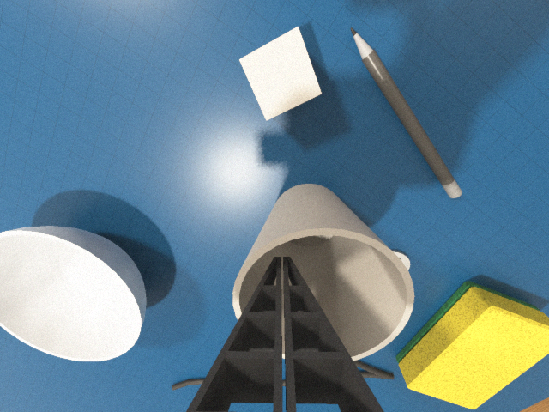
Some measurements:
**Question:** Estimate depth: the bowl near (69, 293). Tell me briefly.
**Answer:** It's about 224mm away.

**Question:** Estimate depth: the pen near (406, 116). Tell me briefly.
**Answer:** It's about 148mm away.

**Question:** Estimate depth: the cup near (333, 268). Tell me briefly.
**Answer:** It's about 167mm away.

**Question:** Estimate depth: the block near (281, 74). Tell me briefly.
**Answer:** It's about 122mm away.

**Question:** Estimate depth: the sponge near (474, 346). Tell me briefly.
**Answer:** It's about 191mm away.

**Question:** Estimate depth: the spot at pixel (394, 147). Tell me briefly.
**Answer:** It's about 164mm away.

